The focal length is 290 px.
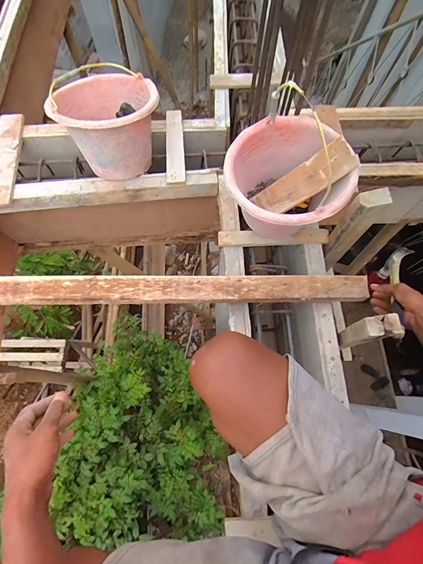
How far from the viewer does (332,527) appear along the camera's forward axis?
36.2 cm

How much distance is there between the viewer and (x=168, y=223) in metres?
1.15

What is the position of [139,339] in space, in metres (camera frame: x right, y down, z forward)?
(-0.530, 0.419, 2.122)

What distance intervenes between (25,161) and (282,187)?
0.80 m

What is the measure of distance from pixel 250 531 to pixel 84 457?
131.8 cm

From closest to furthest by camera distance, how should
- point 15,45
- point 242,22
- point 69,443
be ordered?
point 15,45 < point 242,22 < point 69,443

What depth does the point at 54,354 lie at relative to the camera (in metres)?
2.48

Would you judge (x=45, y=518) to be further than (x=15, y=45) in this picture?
No

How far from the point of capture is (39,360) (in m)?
2.50

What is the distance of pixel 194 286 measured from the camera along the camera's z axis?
0.71 meters

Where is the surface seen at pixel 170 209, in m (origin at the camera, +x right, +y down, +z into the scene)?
(-0.151, -0.267, 1.069)

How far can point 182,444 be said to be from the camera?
1.58 m

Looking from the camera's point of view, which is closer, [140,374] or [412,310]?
[412,310]

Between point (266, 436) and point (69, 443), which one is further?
point (69, 443)

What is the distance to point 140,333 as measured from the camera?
2.15 metres

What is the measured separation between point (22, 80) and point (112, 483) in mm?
1838

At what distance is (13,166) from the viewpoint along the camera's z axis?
2.757 ft

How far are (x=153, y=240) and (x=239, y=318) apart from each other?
736mm

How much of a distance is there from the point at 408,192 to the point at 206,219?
28.63 inches

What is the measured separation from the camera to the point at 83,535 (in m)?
1.34

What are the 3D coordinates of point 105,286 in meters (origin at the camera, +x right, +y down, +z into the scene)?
(-0.253, 0.010, 0.693)

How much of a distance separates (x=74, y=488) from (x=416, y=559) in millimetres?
1771

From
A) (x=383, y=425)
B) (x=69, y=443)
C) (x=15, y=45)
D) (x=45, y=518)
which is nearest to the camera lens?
(x=45, y=518)
